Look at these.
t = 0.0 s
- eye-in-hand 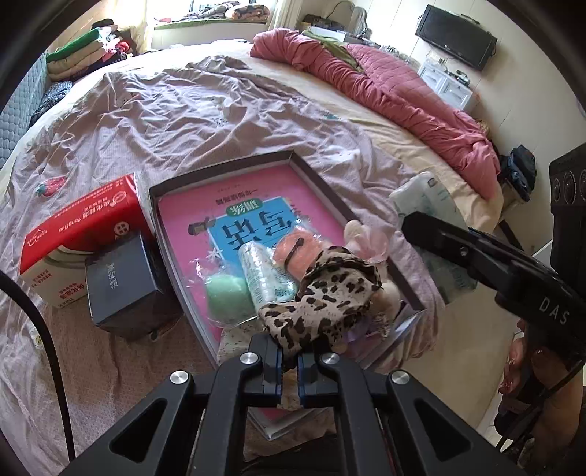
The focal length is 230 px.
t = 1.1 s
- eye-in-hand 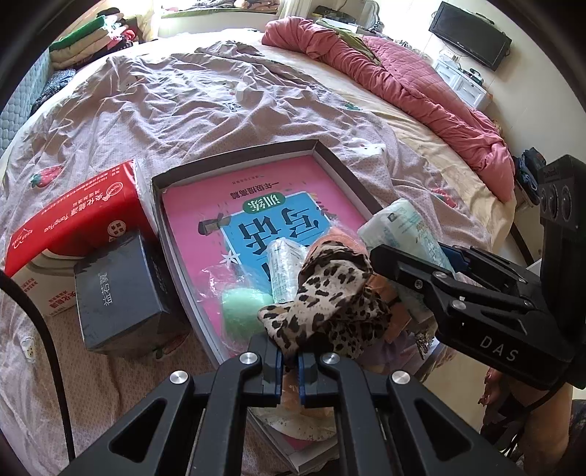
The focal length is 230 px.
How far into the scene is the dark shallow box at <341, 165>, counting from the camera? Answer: Approximately 27.0 cm.
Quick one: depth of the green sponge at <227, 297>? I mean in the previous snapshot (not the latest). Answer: Approximately 18.3 cm.
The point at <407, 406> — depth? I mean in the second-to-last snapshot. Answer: Approximately 5.0 cm.
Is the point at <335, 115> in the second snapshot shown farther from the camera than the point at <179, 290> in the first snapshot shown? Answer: Yes.
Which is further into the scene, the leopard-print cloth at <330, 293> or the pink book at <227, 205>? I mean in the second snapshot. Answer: The pink book.
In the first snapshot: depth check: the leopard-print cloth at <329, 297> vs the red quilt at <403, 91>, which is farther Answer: The red quilt.
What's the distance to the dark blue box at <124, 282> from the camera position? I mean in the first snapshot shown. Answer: Approximately 15.2 cm.
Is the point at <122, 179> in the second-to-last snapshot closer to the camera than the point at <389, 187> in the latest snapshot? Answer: Yes.
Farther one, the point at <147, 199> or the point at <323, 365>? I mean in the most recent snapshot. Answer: The point at <147, 199>.
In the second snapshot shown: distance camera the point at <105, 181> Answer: Approximately 13.5 cm.
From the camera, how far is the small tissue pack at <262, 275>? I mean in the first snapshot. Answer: Approximately 18.6 cm.
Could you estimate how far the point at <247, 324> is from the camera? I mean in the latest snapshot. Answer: Approximately 14.6 cm.
